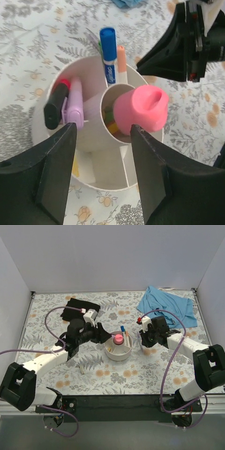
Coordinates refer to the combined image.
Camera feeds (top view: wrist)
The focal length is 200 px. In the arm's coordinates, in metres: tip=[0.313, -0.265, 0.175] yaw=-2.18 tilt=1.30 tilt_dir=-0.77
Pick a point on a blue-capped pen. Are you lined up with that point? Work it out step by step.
Blue-capped pen: pixel (109, 51)
Where the gripper would land if lowered straight down: (49, 151)
Gap right in the image ≈ 0.015 m
Gap up in the image ≈ 0.084 m
Image right, in the arm's axes = (cos(yaw), sin(yaw)) = (cos(-2.18), sin(-2.18)) = (-0.572, -0.820)
Image up, in the arm's axes = (-sin(yaw), cos(yaw)) = (0.820, -0.572)
Move = gap right × image right + gap up × image up = 0.015 × (-0.572, -0.820) + 0.084 × (0.820, -0.572) = (0.060, -0.060) m
Target = tip + move = (0.313, -0.265) + (0.060, -0.060) = (0.373, -0.325) m
Length of the move = √(0.060² + (-0.060)²) = 0.085 m
Lined up (within 0.02 m)? 0.085 ≥ 0.02, so no
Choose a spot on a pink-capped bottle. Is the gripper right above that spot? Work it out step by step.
Pink-capped bottle: pixel (142, 107)
Where the gripper would land if lowered straight down: (49, 151)
Gap right in the image ≈ 0.031 m
Gap up in the image ≈ 0.020 m
Image right, in the arm's axes = (cos(yaw), sin(yaw)) = (cos(-2.18), sin(-2.18)) = (-0.572, -0.820)
Image up, in the arm's axes = (-sin(yaw), cos(yaw)) = (0.820, -0.572)
Move = gap right × image right + gap up × image up = 0.031 × (-0.572, -0.820) + 0.020 × (0.820, -0.572) = (-0.001, -0.037) m
Target = tip + move = (0.313, -0.265) + (-0.001, -0.037) = (0.312, -0.302) m
Length of the move = √((-0.001)² + (-0.037)²) = 0.037 m
Lined up (within 0.02 m)? 0.037 ≥ 0.02, so no
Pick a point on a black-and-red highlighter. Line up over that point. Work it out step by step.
Black-and-red highlighter: pixel (54, 110)
Where the gripper would land if lowered straight down: (49, 151)
Gap right in the image ≈ -0.031 m (measured in the arm's xy plane; from this camera angle, the point appears right of the landing spot)
Gap up in the image ≈ 0.016 m
Image right, in the arm's axes = (cos(yaw), sin(yaw)) = (cos(-2.18), sin(-2.18)) = (-0.572, -0.820)
Image up, in the arm's axes = (-sin(yaw), cos(yaw)) = (0.820, -0.572)
Move = gap right × image right + gap up × image up = -0.031 × (-0.572, -0.820) + 0.016 × (0.820, -0.572) = (0.031, 0.016) m
Target = tip + move = (0.313, -0.265) + (0.031, 0.016) = (0.344, -0.249) m
Length of the move = √(0.031² + 0.016²) = 0.035 m
Already lined up (within 0.02 m)? 0.035 ≥ 0.02, so no
